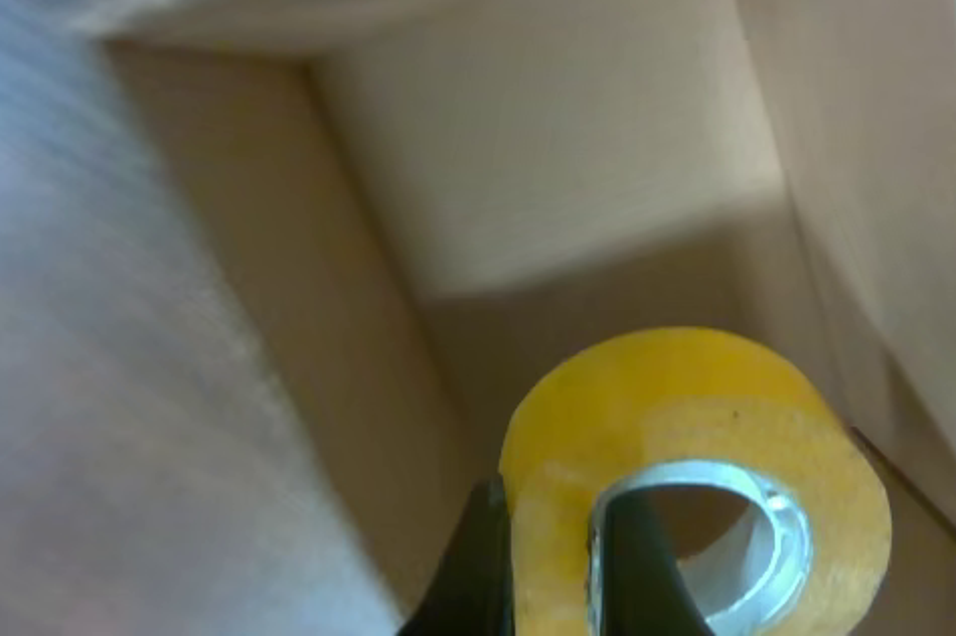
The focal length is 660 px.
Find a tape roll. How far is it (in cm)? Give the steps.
Pixel: (673, 397)
Opposite edges: (506, 482), (878, 482)
Size in the image = 878 - 506 = 372 px
Physical size ≈ 5.1 cm
Depth = focal length * physical size / size in the image = 660 * 5.1 / 372 = 9.0 cm
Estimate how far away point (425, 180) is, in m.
0.21
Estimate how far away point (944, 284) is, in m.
0.15
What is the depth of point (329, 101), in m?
0.20
